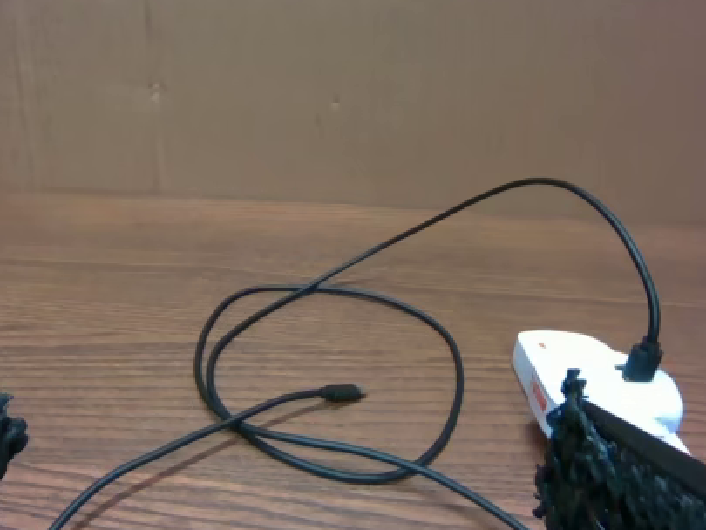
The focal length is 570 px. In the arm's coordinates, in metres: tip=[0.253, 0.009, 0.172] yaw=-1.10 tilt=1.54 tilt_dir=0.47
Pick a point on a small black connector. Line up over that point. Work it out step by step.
Small black connector: at (644, 358)
Spot straight below the gripper: below the picture
Error right in the picture ≈ 0.189 m
Error up in the picture ≈ 0.160 m
Picture right, in the arm's axes = (cos(yaw), sin(yaw)) = (cos(-1.10), sin(-1.10)) = (0.454, -0.891)
Picture up, in the arm's axes = (-sin(yaw), cos(yaw)) = (0.891, 0.454)
Move = error right · picture right + error up · picture up = 0.189 · (0.454, -0.891) + 0.160 · (0.891, 0.454) = (0.228, -0.096) m
Goal = tip + move = (0.253, 0.009) + (0.228, -0.096) = (0.481, -0.087) m
Distance to move = √(0.228² + (-0.096)²) = 0.247 m
Lined up already (within 0.02 m)? 0.247 ≥ 0.02, so no
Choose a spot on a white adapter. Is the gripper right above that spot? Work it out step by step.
White adapter: at (551, 351)
Spot straight below the gripper: below the picture
Error right in the picture ≈ 0.174 m
Error up in the picture ≈ 0.213 m
Picture right, in the arm's axes = (cos(yaw), sin(yaw)) = (cos(-1.10), sin(-1.10)) = (0.454, -0.891)
Picture up, in the arm's axes = (-sin(yaw), cos(yaw)) = (0.891, 0.454)
Move = error right · picture right + error up · picture up = 0.174 · (0.454, -0.891) + 0.213 · (0.891, 0.454) = (0.269, -0.058) m
Goal = tip + move = (0.253, 0.009) + (0.269, -0.058) = (0.522, -0.049) m
Distance to move = √(0.269² + (-0.058)²) = 0.275 m
Lined up (within 0.02 m)? 0.275 ≥ 0.02, so no
